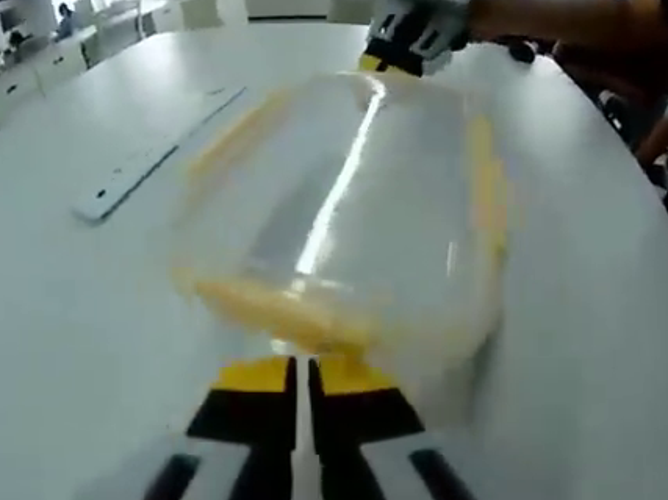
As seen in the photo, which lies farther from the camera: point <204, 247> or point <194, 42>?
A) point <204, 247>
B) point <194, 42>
B
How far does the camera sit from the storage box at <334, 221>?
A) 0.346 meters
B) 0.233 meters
B
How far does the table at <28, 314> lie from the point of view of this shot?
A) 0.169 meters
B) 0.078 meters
A
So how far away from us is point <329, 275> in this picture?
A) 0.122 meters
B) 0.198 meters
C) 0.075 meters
B
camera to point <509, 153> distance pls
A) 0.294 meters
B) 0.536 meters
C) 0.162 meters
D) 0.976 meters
A
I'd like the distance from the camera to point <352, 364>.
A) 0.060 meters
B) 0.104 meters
B
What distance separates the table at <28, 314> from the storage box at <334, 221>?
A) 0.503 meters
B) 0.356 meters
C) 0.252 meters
C
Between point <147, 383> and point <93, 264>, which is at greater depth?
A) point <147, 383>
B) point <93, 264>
B
